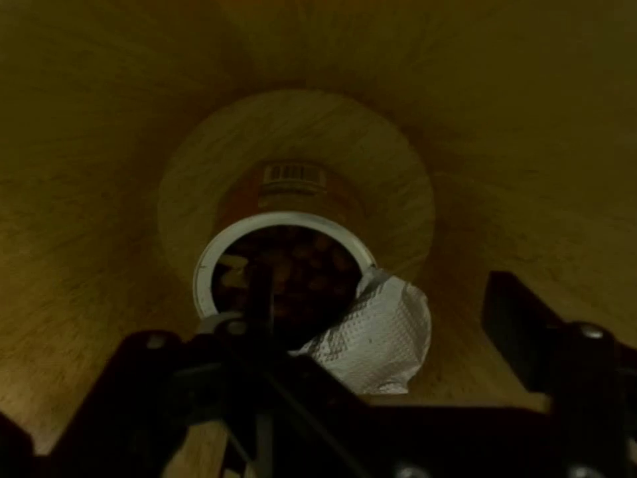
The z-distance from the camera to the surface at (348, 265) is 0.228 m.
The surface at (281, 207) and the surface at (326, 46) sit about 0.063 m from each other.
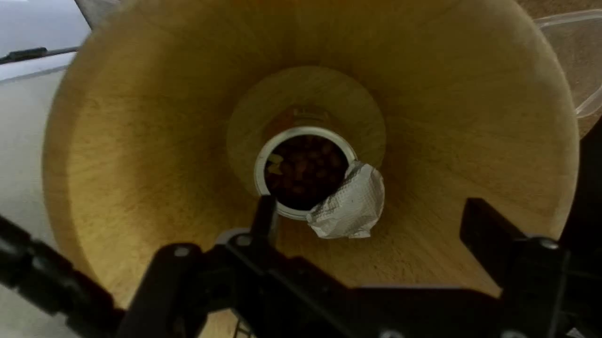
The z-distance from the camera to the surface at (543, 89) is 0.178 m.
The surface at (311, 36) and the surface at (543, 149) sit about 0.161 m from each other.
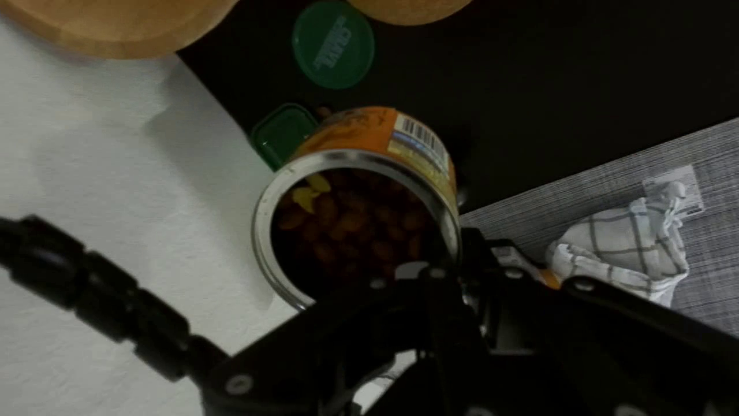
The z-distance from the camera to the surface at (120, 94) is 0.401 m.
The surface at (198, 220) and the surface at (68, 195) sit about 0.124 m from each other.
